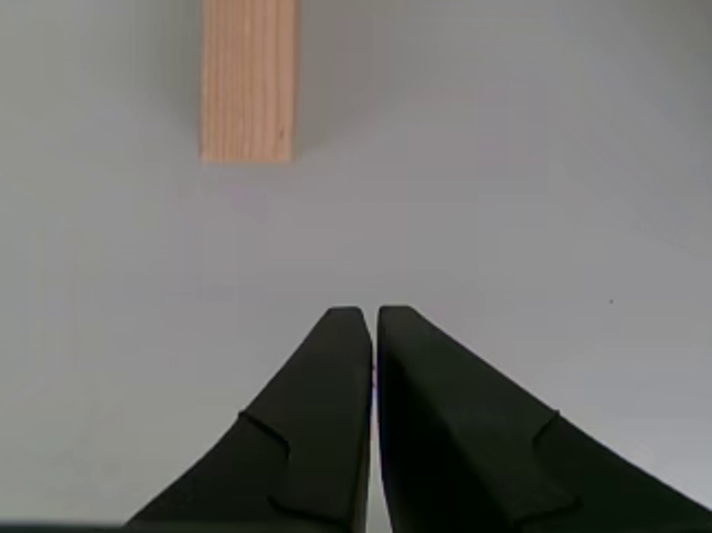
Where along the depth axis is the spot at (241, 40), counting from the camera? 32 cm
Say the depth of the spot at (494, 454). 7 cm
The spot at (175, 434) and the spot at (380, 124): distance? 17 cm
Where along the depth axis is the spot at (499, 307), counting from the camera? 40 cm
How far is the spot at (499, 307) located from the spot at (378, 86)? 11 cm
In three-dimensional space, how far apart are the spot at (241, 40) and the spot at (494, 454)? 27 cm
